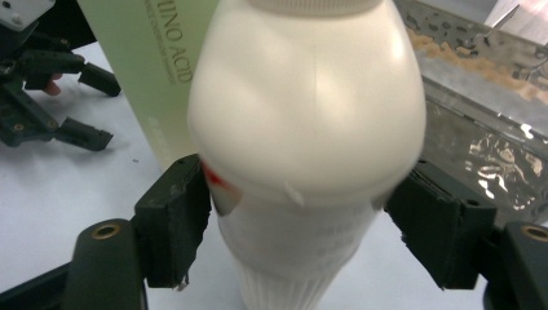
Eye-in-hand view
The depth of pixel (129, 212) is 23 cm.
From the lens, pixel (176, 26) is about 14 cm away.
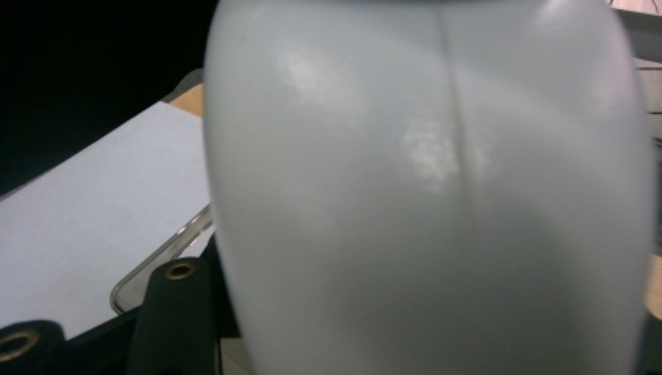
The depth of pixel (186, 99) is 47 cm.
From the lens, pixel (103, 138) is about 41 cm away.
